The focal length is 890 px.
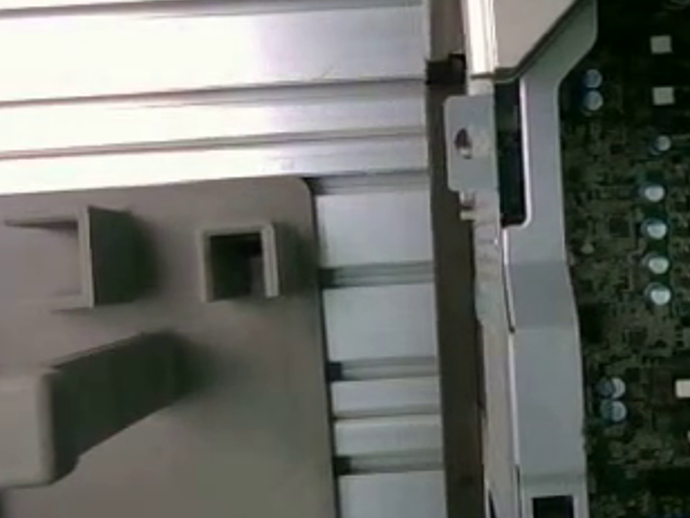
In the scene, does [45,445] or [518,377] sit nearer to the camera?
[518,377]

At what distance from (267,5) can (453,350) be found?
167mm

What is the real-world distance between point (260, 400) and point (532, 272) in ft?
0.623

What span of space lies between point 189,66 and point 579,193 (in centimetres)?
17.4

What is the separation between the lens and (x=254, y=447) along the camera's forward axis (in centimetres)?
38.1

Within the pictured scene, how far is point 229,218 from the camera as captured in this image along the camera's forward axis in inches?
15.00

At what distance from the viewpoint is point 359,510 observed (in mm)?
381

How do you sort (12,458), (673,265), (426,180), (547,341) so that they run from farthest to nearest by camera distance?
(426,180) → (673,265) → (12,458) → (547,341)

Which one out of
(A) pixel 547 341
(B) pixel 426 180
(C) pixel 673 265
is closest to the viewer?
(A) pixel 547 341

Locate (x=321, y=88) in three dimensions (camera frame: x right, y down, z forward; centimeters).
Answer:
(-0.9, -7.3, 38.1)

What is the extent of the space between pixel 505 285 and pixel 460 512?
0.175m

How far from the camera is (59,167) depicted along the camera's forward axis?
393 mm

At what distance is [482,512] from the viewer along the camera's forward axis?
0.360 metres

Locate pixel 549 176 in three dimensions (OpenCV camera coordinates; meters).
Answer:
(0.052, -0.021, 0.222)

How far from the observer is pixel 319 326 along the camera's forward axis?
14.89 inches

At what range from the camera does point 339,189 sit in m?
0.382

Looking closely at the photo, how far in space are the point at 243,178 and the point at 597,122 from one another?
150 millimetres

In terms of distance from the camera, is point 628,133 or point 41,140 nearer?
point 628,133

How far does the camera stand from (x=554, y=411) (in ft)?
0.679

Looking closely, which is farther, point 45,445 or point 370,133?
point 370,133

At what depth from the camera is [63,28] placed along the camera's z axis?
1.286 ft

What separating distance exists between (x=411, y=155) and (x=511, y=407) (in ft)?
0.613

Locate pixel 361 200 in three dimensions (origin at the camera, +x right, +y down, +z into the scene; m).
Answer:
(0.008, -0.025, 0.380)
